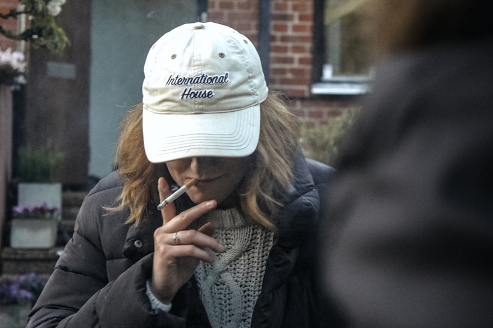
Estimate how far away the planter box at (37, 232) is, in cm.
636.3
